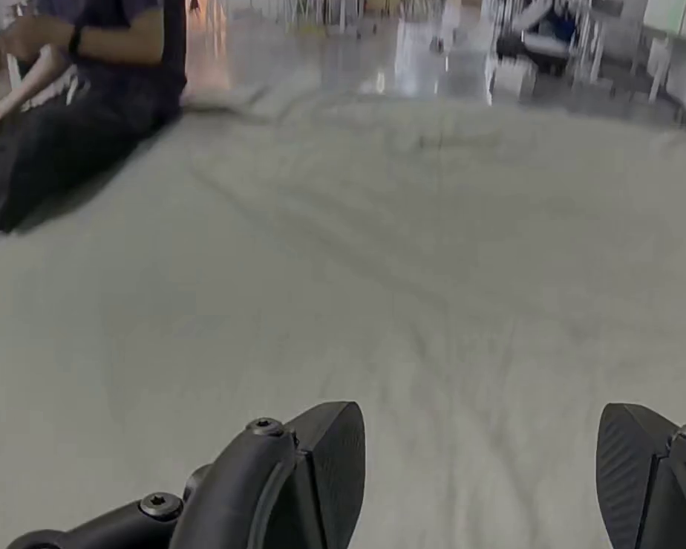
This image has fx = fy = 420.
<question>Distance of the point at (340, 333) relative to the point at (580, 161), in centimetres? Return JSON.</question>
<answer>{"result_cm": 55.3}</answer>
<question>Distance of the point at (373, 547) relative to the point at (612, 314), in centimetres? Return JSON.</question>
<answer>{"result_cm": 29.9}</answer>
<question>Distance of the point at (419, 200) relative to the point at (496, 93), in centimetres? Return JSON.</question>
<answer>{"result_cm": 276.8}</answer>
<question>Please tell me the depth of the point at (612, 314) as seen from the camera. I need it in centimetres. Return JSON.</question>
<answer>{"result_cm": 34.5}</answer>
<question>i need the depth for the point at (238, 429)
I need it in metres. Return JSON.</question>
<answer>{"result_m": 0.293}</answer>
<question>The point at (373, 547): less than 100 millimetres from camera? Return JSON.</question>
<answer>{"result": false}</answer>
